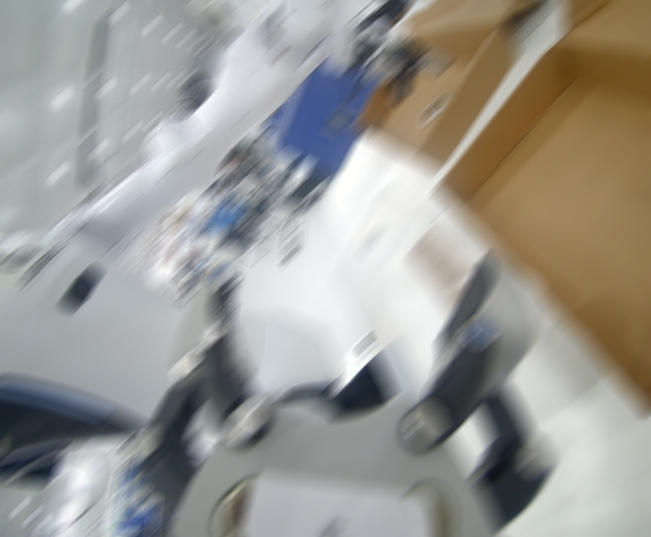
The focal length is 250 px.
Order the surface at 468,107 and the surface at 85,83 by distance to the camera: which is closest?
surface at 468,107

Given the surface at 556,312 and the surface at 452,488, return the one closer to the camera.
surface at 452,488

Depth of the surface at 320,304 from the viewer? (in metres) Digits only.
2.270

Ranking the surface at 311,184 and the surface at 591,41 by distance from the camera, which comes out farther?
surface at 311,184

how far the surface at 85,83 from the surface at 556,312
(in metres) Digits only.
5.740

